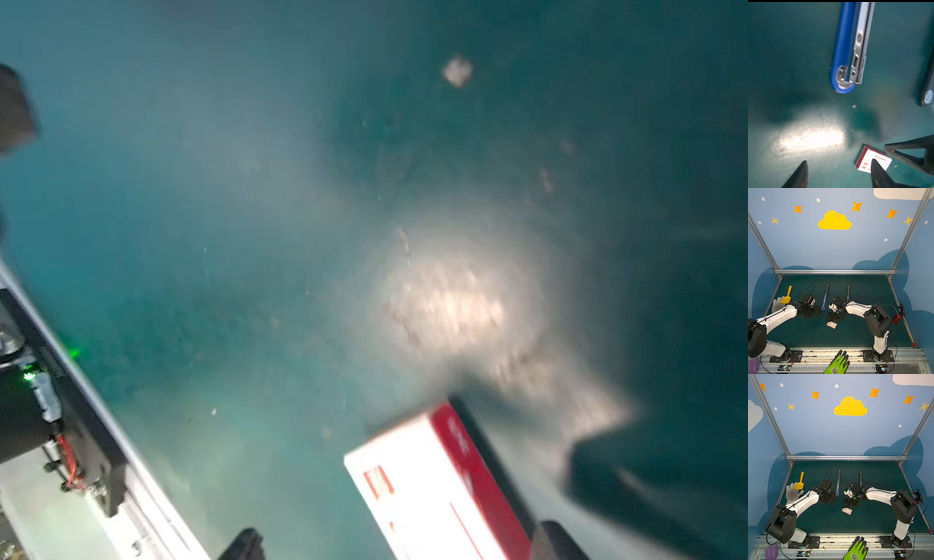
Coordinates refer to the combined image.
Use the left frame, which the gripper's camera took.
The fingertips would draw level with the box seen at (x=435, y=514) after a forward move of 0.7 inches.
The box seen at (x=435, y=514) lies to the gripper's right.
